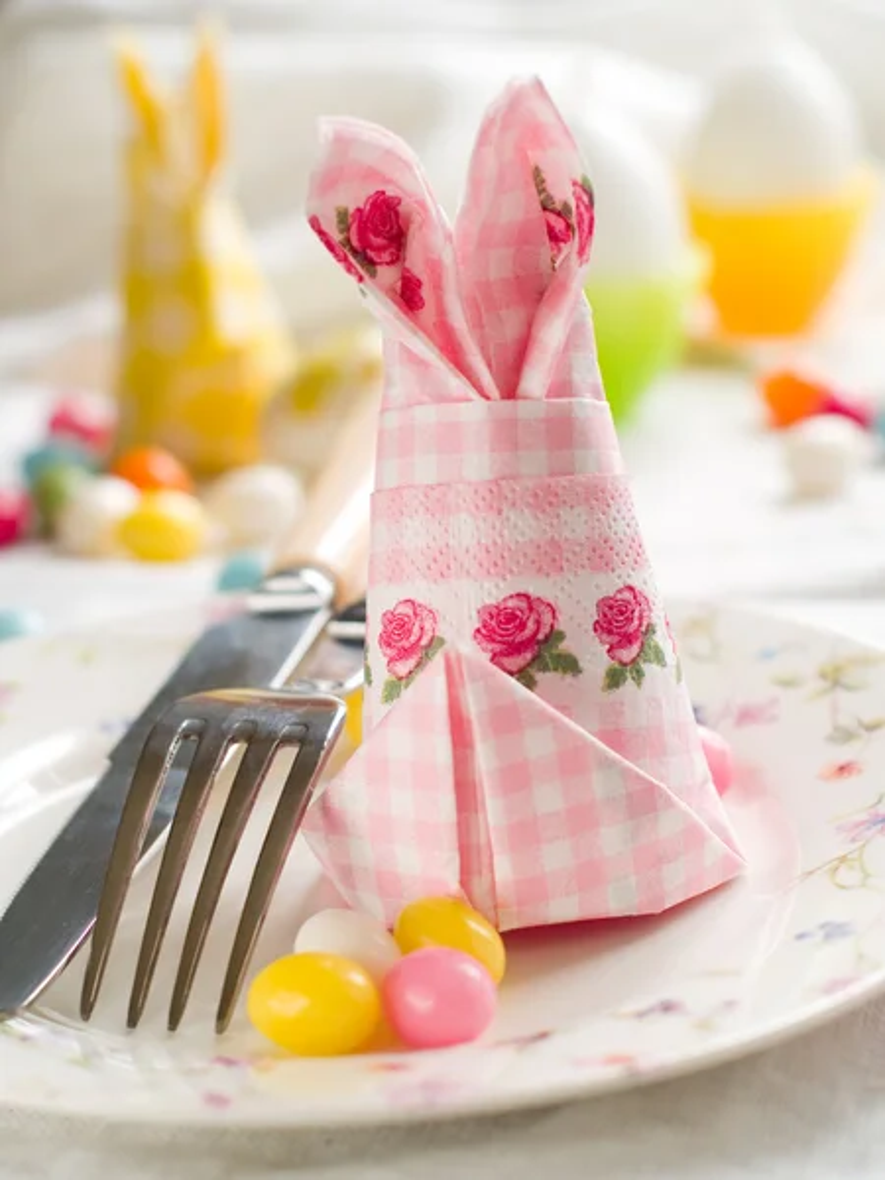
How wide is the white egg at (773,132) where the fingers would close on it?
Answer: 4.2 cm
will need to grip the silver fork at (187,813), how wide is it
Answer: 2.3 cm
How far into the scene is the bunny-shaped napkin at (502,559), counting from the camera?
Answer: 35.2 cm
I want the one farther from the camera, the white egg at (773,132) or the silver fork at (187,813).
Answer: The white egg
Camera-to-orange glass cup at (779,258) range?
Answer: 69.4 cm
